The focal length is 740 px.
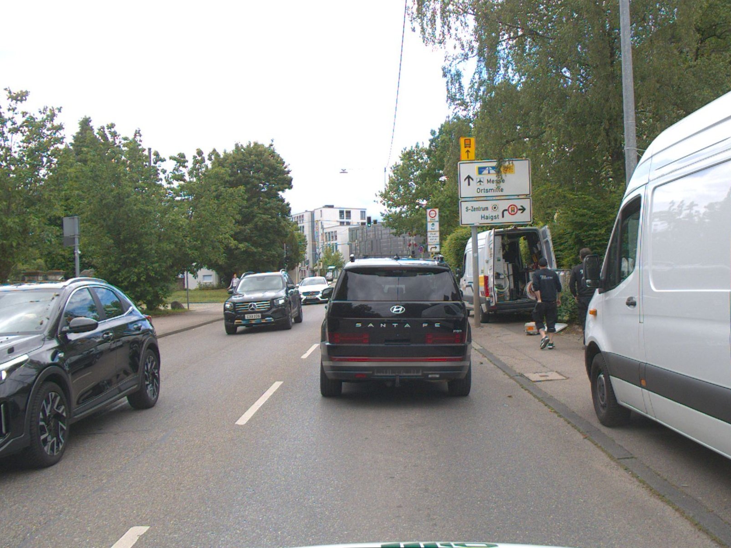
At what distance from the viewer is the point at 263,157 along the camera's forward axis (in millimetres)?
57254

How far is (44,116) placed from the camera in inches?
795

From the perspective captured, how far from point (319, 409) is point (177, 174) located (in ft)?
77.1

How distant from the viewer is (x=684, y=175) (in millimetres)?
5207

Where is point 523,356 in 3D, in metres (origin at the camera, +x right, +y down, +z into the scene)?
(2.84, 1.41, 13.13)

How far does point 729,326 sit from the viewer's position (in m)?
4.45

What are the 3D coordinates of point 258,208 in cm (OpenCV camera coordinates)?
(-875, -510, 6104)

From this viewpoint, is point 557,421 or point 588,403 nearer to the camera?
point 557,421

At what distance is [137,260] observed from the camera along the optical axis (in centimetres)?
3051

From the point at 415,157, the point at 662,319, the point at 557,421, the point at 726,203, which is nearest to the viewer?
the point at 726,203

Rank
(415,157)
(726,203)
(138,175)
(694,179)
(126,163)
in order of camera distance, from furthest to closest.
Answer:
(415,157) > (138,175) > (126,163) > (694,179) > (726,203)

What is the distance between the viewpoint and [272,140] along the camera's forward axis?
5969 cm

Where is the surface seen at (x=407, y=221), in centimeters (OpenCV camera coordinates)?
(338, -404, 5927)

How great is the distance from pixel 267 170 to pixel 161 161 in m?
26.0

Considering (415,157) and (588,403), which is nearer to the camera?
(588,403)

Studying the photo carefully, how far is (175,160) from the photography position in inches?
1290

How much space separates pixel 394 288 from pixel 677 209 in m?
3.73

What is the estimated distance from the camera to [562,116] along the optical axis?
1714cm

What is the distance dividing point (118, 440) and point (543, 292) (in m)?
9.06

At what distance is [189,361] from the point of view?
1391cm

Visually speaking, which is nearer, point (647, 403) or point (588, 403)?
point (647, 403)

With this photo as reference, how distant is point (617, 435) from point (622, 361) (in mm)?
693

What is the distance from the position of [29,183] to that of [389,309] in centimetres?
1671
